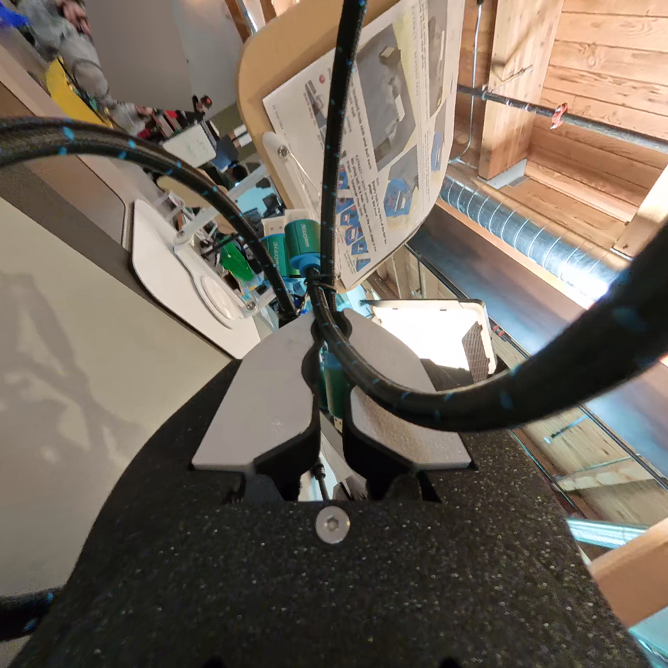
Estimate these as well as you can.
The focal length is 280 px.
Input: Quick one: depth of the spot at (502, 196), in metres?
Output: approx. 2.039m
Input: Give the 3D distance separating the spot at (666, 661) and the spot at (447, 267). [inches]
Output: approx. 177.4in
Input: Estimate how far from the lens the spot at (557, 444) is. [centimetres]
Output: approx. 455.5cm
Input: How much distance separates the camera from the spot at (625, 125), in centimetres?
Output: approx. 176.2cm
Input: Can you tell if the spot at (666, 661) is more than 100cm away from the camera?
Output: yes
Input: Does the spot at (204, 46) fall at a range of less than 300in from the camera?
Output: yes
